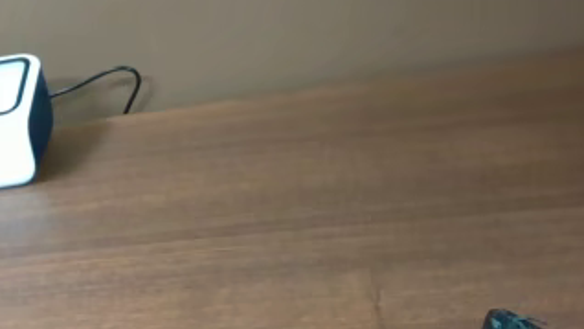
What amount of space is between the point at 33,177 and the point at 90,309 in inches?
7.99

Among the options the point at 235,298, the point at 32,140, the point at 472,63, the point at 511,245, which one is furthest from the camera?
the point at 472,63

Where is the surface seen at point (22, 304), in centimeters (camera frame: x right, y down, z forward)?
(-17.9, 9.4, 38.0)

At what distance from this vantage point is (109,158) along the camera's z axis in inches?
21.27

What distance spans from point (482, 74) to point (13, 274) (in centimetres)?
46.5

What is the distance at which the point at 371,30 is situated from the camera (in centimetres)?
61.8

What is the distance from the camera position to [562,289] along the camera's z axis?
1.185 feet

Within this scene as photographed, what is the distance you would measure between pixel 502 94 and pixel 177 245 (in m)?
0.329

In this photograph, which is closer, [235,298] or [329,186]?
[235,298]

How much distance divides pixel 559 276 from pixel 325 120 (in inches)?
9.79

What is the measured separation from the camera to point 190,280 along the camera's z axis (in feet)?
1.275

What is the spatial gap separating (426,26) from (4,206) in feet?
1.447

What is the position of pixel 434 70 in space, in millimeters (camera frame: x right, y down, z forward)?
(141, -96, 631)

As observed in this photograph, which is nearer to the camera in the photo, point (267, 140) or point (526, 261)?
point (526, 261)

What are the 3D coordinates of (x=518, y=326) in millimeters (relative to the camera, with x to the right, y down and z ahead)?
(32, 23, 93)

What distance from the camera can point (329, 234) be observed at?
1.377ft

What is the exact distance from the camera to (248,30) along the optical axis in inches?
23.84

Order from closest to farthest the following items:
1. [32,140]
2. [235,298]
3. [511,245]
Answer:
[235,298]
[511,245]
[32,140]

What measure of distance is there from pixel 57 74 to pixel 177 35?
0.454ft

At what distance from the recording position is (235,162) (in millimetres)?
512

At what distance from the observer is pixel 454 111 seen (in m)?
0.552

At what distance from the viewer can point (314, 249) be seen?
1.335ft
